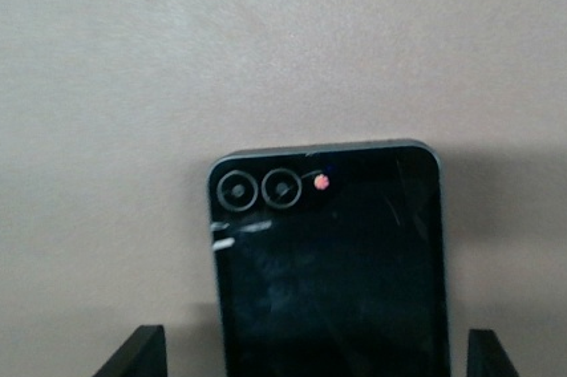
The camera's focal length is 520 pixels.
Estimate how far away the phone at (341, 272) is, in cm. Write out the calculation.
True span ≈ 7.1 cm
Edge pixels: (218, 282), (443, 265)
Apparent span = √((443 − 218)² + (282 − 265)²) = 226 px
Distance from the camera = focal length × true span / apparent span = 520 × 7.1 / 226 = 16.3 cm
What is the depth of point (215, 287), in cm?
17.3
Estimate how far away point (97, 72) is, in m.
0.165
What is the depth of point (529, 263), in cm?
17.5
